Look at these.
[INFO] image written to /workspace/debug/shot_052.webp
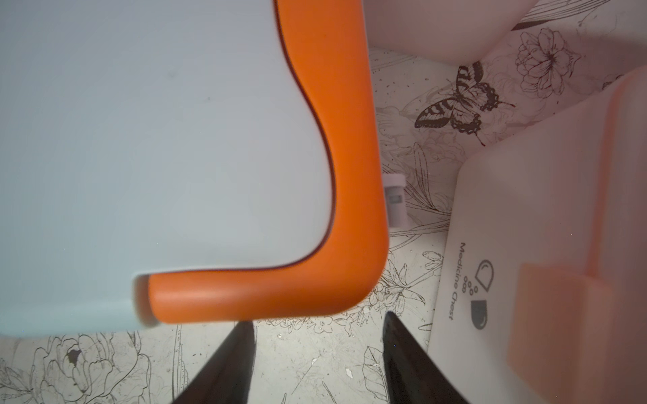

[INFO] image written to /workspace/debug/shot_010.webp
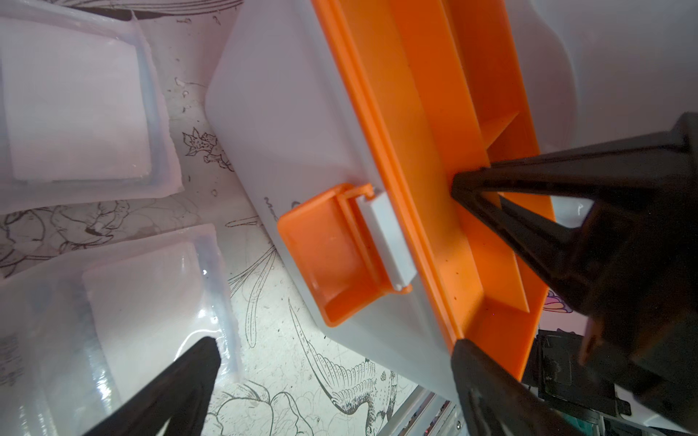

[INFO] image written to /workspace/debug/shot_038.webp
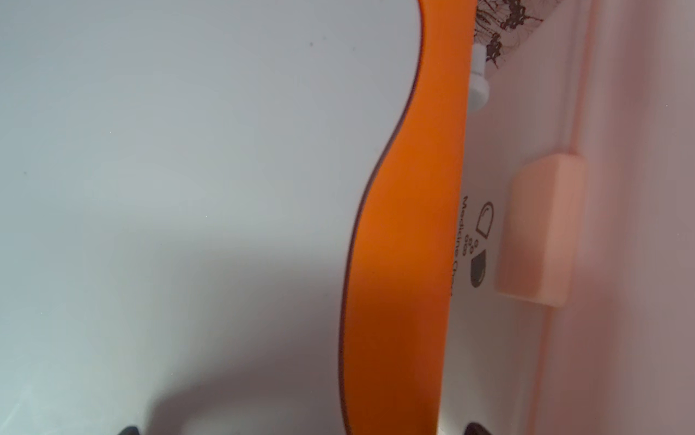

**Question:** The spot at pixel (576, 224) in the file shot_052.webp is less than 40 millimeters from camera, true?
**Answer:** no

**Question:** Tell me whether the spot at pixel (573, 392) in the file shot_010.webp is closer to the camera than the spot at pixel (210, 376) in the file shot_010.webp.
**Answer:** no

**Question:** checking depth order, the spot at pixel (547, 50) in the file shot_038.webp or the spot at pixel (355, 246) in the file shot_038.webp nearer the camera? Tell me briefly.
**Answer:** I'd say the spot at pixel (355, 246) in the file shot_038.webp.

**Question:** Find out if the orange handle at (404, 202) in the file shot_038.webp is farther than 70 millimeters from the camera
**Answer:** yes

